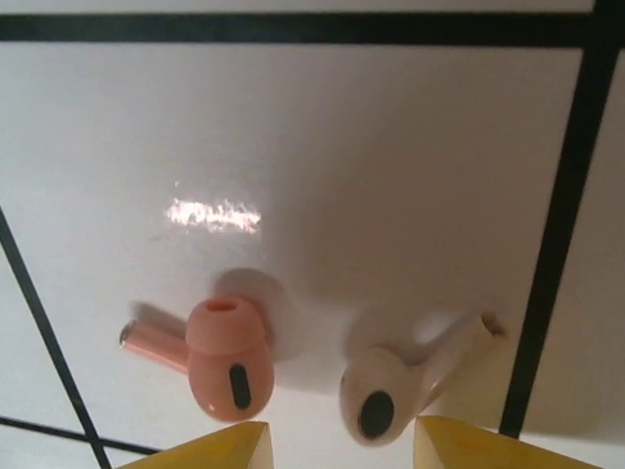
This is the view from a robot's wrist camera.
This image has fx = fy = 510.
Query: How far from the camera would you say the spot at (75,8) is in centimetres? Round it. Number only.
Result: 7
Query: distance from camera to the spot at (196,99) in centimetres? Round it. Number only.
Result: 8
Query: In three-dimensional space, how far apart are the spot at (605,136) and the gridded table at (434,138) in centimetres? Round it. Number only.
Result: 2
Query: Estimate the distance between the camera and the spot at (302,370). Report lengths in centimetres. Round it. Number only.
Result: 10
